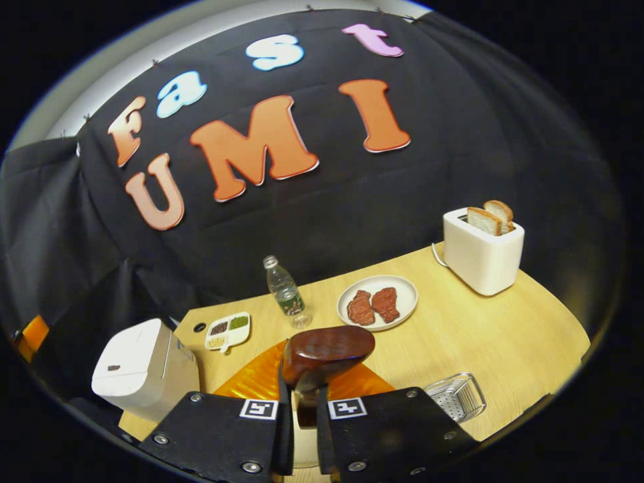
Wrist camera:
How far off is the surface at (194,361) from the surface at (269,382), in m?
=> 0.539 metres
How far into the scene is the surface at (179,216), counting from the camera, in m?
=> 0.706 metres
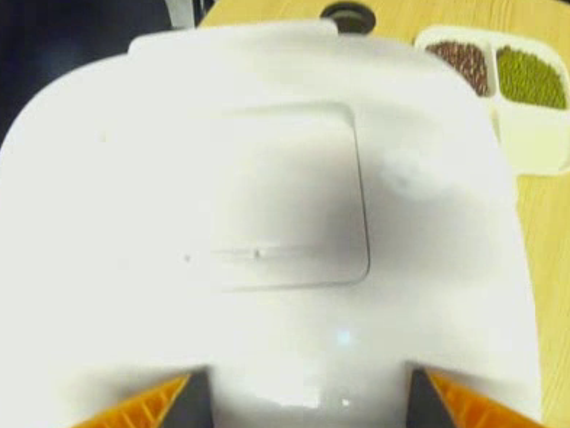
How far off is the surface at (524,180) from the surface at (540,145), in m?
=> 0.048 metres
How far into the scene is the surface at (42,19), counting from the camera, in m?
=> 0.634 metres
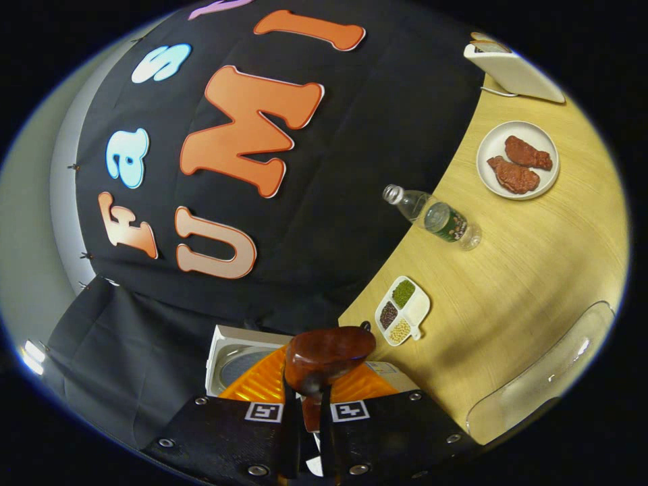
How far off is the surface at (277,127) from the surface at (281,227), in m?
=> 0.338 metres
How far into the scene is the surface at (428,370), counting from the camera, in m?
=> 0.338 metres
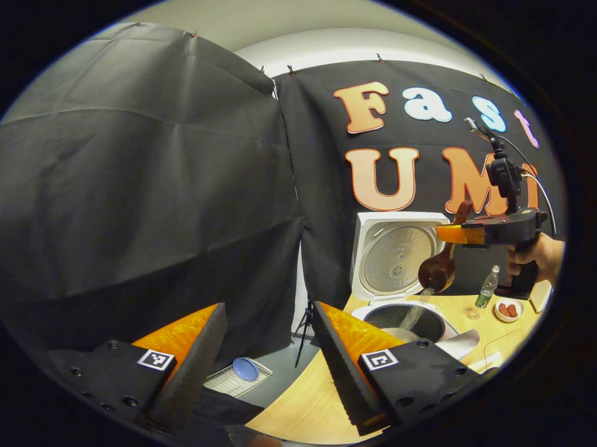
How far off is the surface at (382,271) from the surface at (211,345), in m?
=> 0.429 metres
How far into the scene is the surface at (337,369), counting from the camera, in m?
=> 0.073 metres
